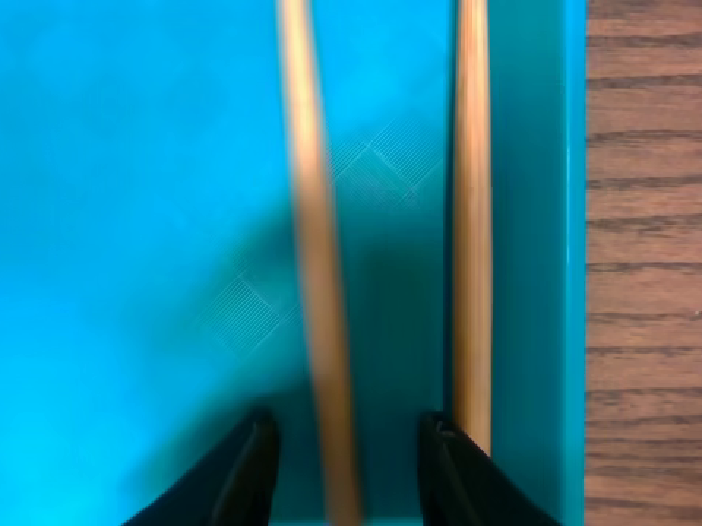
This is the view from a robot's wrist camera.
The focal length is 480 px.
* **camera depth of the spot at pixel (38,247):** 99 mm.
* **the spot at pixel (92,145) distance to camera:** 99 mm.
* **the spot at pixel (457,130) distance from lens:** 96 mm.
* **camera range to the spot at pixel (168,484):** 100 mm.
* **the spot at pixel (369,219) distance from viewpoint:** 97 mm.
